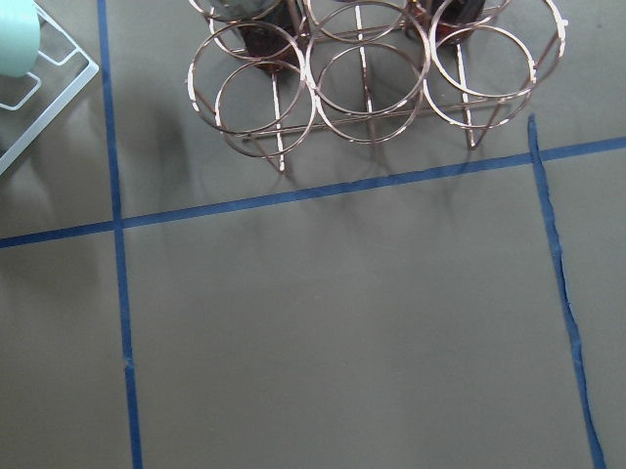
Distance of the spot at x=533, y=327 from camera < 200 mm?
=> No.
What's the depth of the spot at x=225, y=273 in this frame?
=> Approx. 419 mm.
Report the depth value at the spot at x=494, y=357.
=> Approx. 397 mm.
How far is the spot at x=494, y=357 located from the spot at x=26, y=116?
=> Approx. 489 mm.
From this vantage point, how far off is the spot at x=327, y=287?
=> Approx. 411 mm.
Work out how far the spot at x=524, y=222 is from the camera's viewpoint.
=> Approx. 401 mm.
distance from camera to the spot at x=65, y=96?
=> Approx. 436 mm.
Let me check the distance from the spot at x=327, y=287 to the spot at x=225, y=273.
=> Approx. 95 mm.
